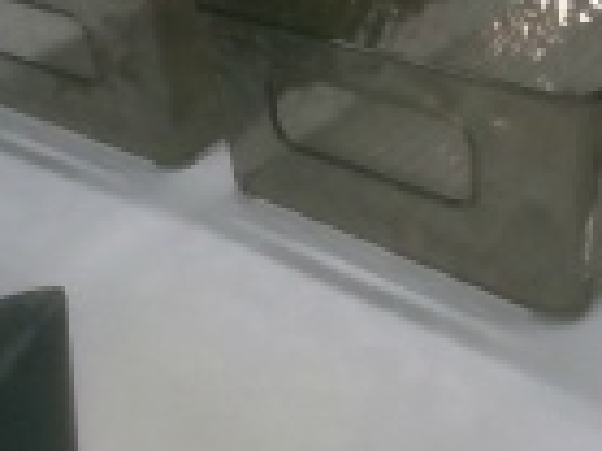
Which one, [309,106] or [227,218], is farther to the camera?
[227,218]

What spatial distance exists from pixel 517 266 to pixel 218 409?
0.10 m

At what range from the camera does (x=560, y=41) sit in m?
0.45

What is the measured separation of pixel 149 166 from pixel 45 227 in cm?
5.2

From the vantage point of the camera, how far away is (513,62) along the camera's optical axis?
1.423 ft

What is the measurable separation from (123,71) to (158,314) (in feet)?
0.36

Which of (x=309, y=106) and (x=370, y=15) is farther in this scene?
(x=370, y=15)

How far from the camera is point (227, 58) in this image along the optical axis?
0.33m

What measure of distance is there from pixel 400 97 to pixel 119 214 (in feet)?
0.46

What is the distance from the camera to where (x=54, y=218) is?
1.225 feet

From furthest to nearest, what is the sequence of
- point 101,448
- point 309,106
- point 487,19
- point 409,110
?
point 487,19 > point 309,106 > point 409,110 > point 101,448

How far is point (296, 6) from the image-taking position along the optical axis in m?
0.37

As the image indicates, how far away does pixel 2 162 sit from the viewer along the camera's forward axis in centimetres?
41.6

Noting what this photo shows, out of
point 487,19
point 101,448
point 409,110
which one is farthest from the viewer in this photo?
point 487,19

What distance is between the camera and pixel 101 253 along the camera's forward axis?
0.35 m

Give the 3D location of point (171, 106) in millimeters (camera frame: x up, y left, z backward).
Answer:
(46, 51, -374)

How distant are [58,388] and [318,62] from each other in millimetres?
216

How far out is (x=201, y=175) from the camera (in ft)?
1.27

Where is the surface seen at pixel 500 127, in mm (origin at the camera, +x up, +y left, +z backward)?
(27, -55, -262)

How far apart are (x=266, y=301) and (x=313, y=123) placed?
62 mm

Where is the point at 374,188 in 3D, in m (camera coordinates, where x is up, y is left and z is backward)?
(0.012, -0.025, -0.314)

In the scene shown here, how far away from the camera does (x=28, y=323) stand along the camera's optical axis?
92 mm
